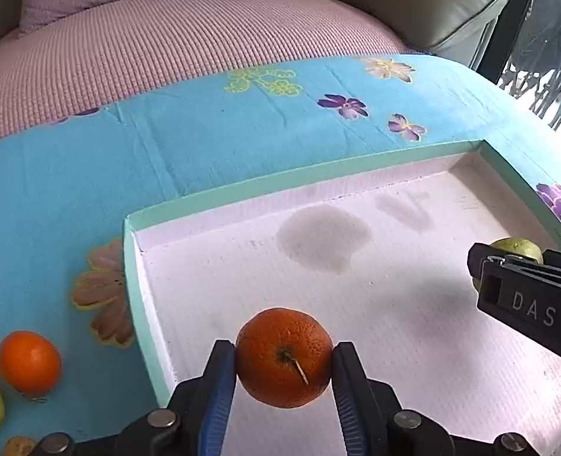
Input: which one is more distant the spot at pixel 200,59 or the spot at pixel 461,66
Output: the spot at pixel 461,66
Input: So which is further, the spot at pixel 366,0 or the spot at pixel 375,160?
Output: the spot at pixel 366,0
Input: Depth to the spot at pixel 304,56, please.
Output: 446 mm
Input: Tell me the distance from the camera to the spot at pixel 486,172.
Output: 284 mm
Input: depth of the spot at pixel 261,442
Output: 144 mm
Input: Length of the straight line joining the spot at pixel 261,442 and the spot at pixel 375,160?
Output: 191 mm
